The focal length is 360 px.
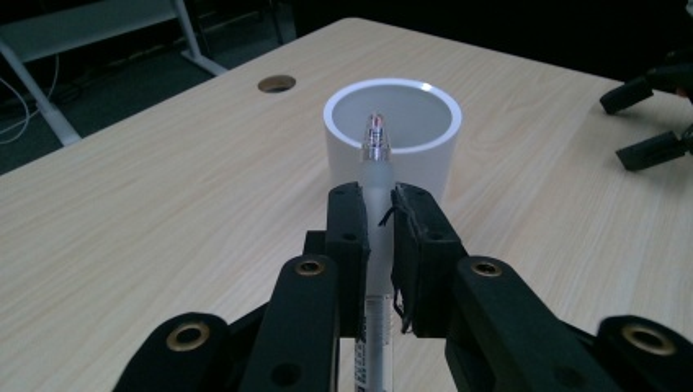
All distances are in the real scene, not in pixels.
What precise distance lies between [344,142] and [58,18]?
6.520ft

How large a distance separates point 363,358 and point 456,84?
1.354ft

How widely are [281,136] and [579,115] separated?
12.69 inches

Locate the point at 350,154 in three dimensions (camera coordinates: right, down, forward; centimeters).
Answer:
(0.2, -2.5, 20.8)

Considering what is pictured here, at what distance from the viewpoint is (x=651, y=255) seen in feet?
0.829

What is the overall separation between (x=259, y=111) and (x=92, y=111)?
172.4 cm

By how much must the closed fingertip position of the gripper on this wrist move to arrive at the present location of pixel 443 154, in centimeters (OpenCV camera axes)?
(4.8, -3.2, 9.8)

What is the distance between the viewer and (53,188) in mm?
332

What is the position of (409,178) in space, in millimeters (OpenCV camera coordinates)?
(37, -10, 211)

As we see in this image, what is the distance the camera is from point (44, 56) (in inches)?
61.73

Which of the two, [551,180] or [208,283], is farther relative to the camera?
[551,180]

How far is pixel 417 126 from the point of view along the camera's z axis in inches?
10.30

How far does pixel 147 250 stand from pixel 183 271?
4.0 centimetres

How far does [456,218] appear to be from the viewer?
28.5 centimetres

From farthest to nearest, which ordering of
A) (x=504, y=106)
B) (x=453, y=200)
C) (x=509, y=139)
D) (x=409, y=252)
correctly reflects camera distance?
(x=504, y=106)
(x=509, y=139)
(x=453, y=200)
(x=409, y=252)

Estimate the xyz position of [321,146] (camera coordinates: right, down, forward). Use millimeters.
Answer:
(-26, -51, 361)

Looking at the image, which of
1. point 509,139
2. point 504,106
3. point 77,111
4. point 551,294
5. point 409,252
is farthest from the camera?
point 77,111

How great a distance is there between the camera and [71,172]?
348 millimetres

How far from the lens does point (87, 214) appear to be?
304 mm

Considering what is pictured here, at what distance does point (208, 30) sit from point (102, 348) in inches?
101.85

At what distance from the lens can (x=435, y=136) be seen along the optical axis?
24.9 centimetres

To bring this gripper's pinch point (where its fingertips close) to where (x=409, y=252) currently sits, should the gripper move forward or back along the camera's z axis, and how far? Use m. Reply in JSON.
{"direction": "back", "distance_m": 0.030}

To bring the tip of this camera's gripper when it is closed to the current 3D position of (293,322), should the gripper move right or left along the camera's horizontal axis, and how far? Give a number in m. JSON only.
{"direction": "left", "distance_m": 0.018}

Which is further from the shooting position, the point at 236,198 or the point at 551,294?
the point at 236,198

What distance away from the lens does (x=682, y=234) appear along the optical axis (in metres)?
0.266

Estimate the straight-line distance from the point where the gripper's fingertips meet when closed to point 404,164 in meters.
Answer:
0.096

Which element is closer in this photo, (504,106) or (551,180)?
(551,180)
